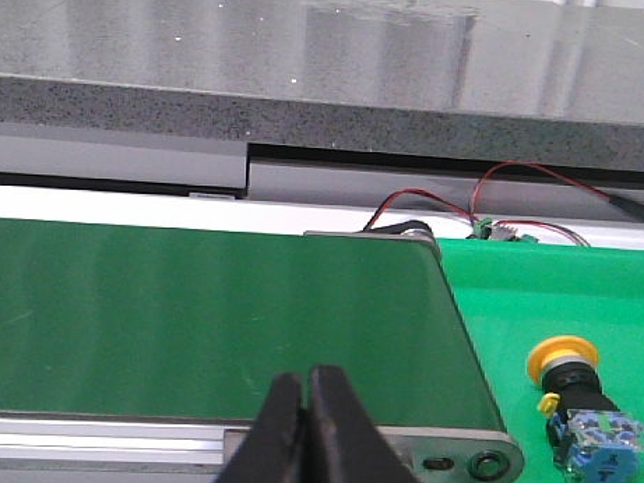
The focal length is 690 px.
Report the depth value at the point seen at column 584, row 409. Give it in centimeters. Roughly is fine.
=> 34 centimeters.
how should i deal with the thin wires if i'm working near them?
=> move slowly around them and don't snag or pull on them.
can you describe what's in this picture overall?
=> a big dark green panel with metallic edging fills much of the view, next to a brighter green surface. some thin wires run behind it, and a dark object with a yellow-orange ring sits off to the right. a speckled grey slab stretches across the back, and the gripper shows as a dark blur at the bottom.
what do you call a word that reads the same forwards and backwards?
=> a palindrome
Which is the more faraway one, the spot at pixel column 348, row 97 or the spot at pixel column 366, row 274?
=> The spot at pixel column 348, row 97.
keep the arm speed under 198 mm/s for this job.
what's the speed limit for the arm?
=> 198 mm/s
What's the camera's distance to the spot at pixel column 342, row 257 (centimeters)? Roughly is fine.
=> 37 centimeters.
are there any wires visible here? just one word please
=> yes
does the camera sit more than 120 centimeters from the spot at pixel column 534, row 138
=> No.
